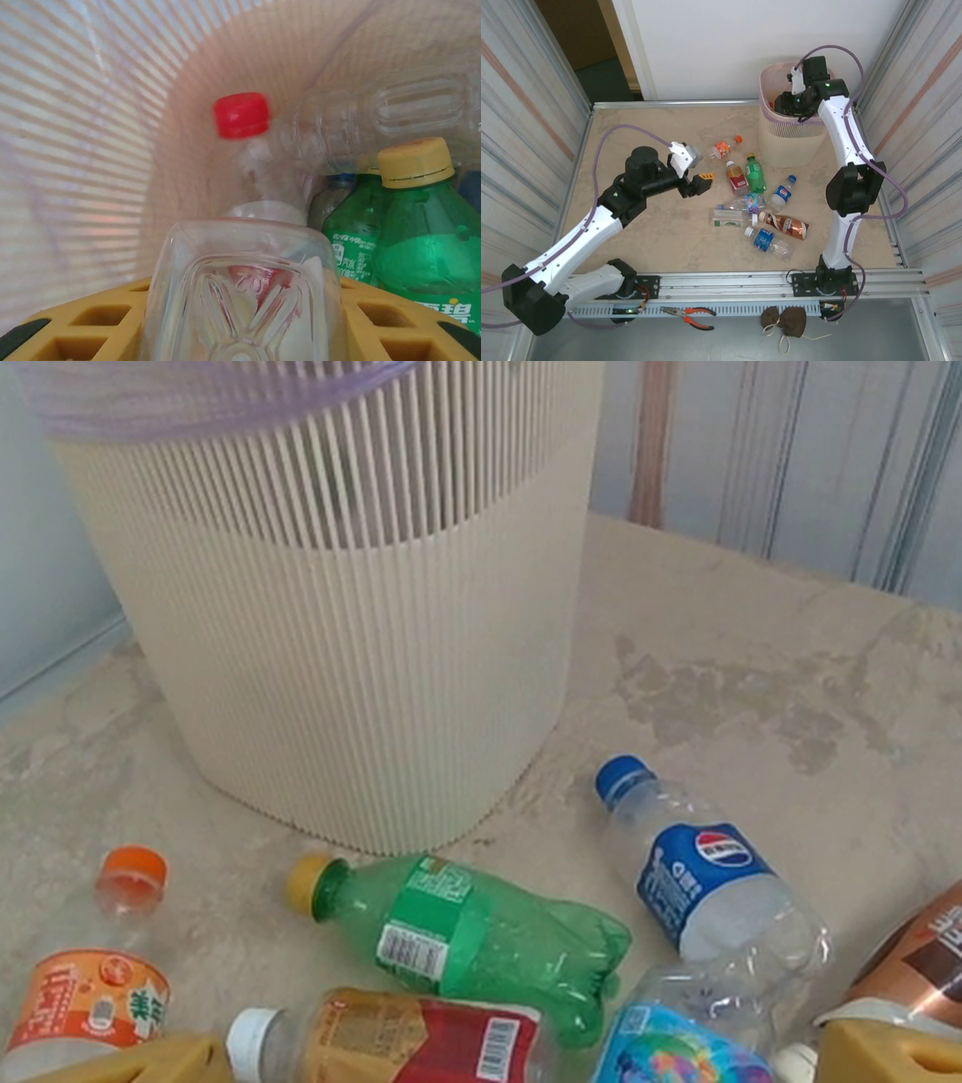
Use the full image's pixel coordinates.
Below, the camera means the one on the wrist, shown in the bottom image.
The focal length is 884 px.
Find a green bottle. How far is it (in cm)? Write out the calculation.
Position in the image: (477, 934)
Endpoints: (294, 873), (613, 989)
Size in pixels = √((613 - 294)² + (989 - 873)²) = 339 px
Physical size ≈ 15.8 cm
Depth = focal length × physical size / size in pixels = 884 × 15.8 / 339 = 41.2 cm
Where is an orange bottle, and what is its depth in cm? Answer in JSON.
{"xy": [80, 1002], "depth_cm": 35.1}
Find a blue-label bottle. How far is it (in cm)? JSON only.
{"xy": [711, 887], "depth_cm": 39.4}
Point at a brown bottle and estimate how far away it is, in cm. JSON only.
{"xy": [961, 955], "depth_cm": 36.6}
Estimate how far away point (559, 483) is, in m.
0.410
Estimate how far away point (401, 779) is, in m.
0.435
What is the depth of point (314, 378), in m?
0.287
